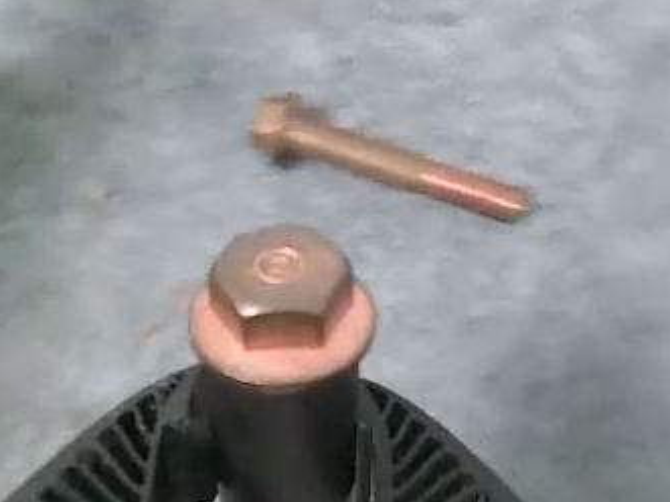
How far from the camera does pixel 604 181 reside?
244mm

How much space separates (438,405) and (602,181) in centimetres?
7.5

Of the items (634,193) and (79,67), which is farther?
(79,67)

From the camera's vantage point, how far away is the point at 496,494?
0.10 meters

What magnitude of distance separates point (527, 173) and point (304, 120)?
0.06 meters

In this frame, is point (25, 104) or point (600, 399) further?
point (25, 104)

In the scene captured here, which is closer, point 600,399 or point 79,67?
point 600,399

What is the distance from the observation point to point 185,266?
0.24 meters

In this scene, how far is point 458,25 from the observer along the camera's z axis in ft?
0.87

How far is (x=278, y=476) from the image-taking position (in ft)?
0.38

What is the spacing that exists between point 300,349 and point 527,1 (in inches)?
7.50

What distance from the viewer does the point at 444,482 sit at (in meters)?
0.10

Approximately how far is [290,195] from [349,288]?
0.14 metres

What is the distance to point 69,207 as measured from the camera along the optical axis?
25.0cm

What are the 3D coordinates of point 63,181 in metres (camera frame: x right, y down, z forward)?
(-0.075, -0.019, 0.253)

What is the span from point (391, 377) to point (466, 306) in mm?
27

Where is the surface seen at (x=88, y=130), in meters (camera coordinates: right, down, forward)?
(-0.070, -0.034, 0.259)

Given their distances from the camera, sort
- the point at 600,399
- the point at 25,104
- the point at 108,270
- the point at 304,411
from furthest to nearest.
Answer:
the point at 25,104
the point at 108,270
the point at 600,399
the point at 304,411

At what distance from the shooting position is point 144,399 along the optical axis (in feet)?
0.40

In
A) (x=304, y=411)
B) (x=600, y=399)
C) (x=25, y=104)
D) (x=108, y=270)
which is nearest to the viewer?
(x=304, y=411)

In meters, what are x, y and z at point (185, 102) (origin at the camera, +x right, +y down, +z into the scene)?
(-0.043, -0.042, 0.260)

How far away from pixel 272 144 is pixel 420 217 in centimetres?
4.4

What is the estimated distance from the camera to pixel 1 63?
269mm
